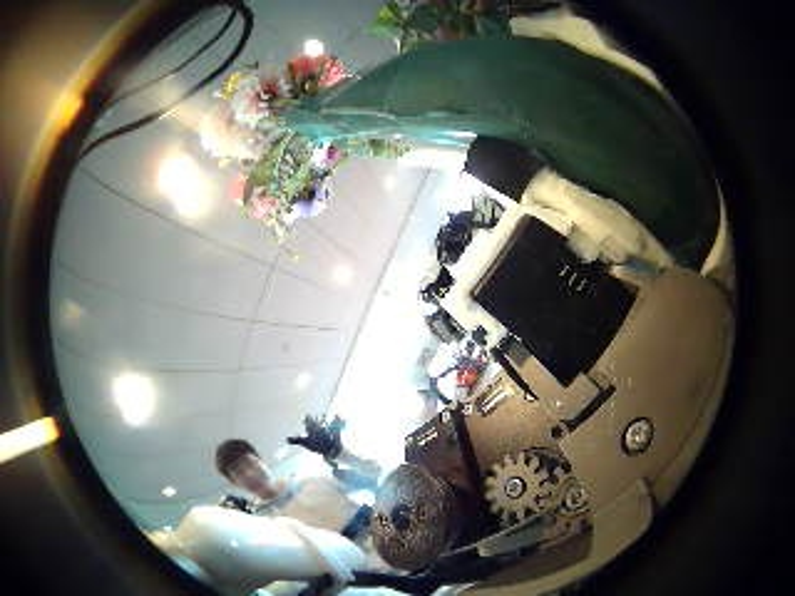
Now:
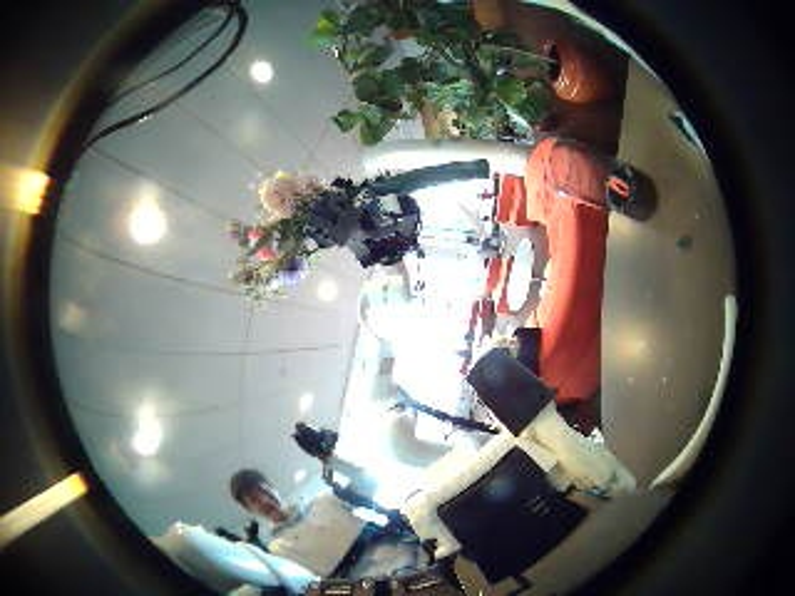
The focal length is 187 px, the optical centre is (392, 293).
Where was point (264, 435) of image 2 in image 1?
[257, 409]
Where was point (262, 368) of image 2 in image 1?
[266, 341]
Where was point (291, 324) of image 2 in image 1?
[302, 300]
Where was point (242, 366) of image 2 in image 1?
[247, 335]
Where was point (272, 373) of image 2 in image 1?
[275, 347]
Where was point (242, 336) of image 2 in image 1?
[252, 305]
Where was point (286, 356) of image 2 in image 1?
[292, 332]
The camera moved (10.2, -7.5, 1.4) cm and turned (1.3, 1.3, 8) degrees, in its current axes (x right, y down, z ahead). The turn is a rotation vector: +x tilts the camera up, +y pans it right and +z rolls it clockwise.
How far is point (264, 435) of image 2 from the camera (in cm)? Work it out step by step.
Same point in image 1: (257, 409)
Lens distortion: too large to triangulate
Depth by eye ≈ 154.1 cm
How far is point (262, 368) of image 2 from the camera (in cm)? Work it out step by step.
Same point in image 1: (266, 341)
Lens distortion: too large to triangulate
Depth by eye ≈ 160.0 cm
